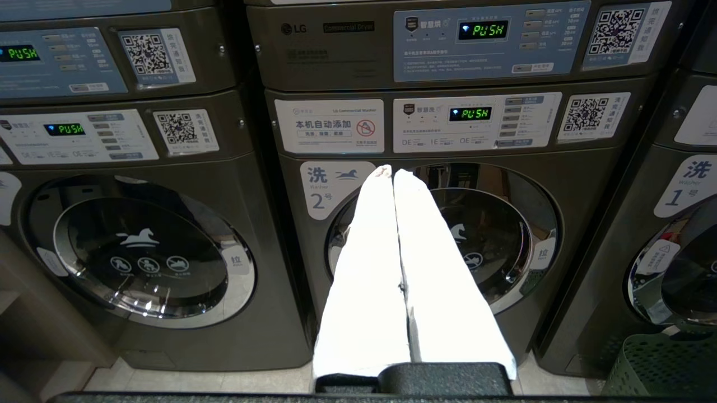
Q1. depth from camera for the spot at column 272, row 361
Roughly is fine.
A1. Approximately 1.27 metres.

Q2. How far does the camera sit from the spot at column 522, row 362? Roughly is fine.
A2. I'd estimate 1.22 metres.

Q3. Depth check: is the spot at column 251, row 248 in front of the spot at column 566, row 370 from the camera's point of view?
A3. yes

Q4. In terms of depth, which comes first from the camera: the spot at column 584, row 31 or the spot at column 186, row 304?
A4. the spot at column 584, row 31

